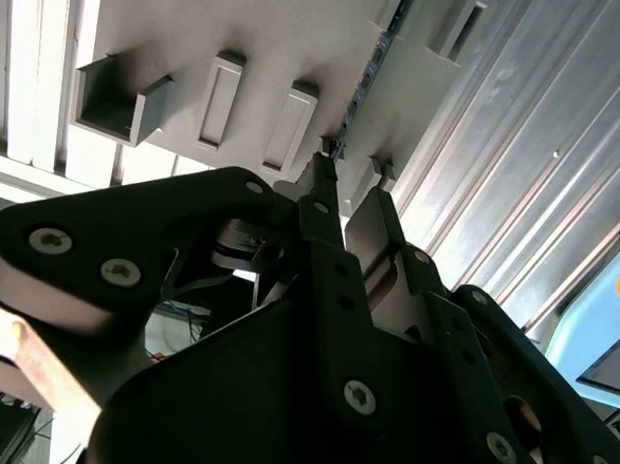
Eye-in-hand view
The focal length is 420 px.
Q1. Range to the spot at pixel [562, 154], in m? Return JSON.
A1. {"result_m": 0.28}

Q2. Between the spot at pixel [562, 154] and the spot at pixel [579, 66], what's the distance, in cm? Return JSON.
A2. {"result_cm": 6}

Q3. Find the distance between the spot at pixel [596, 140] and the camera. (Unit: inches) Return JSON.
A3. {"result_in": 11}

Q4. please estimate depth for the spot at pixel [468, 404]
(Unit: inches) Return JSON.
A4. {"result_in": 3}

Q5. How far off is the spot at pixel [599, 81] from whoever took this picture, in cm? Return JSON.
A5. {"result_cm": 25}

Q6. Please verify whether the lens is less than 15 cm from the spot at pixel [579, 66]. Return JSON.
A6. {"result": false}

